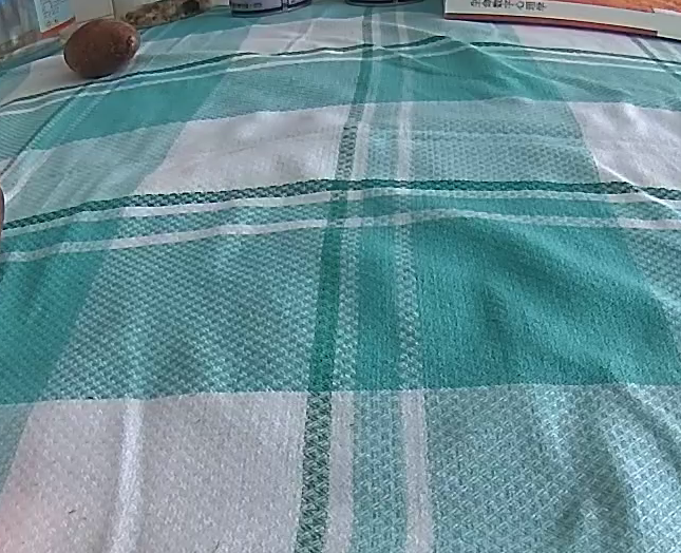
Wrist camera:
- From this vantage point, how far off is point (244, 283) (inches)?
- The depth is 7.4 in.
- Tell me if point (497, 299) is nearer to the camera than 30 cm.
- Yep
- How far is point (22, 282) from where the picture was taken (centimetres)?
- I'd estimate 20.9 cm.
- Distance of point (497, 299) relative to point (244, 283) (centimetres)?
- Roughly 7.2 cm.
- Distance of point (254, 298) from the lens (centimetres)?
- 18.2 cm.
